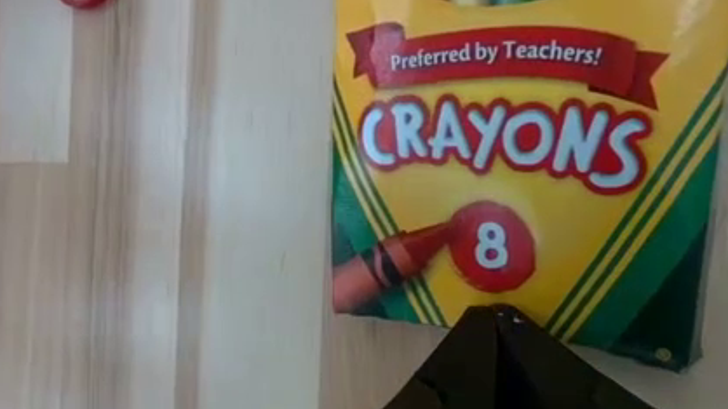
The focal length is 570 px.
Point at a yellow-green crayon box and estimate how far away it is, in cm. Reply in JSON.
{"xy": [535, 28], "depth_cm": 9.3}
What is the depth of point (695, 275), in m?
0.089
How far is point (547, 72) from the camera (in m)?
0.093
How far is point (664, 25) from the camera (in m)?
0.087
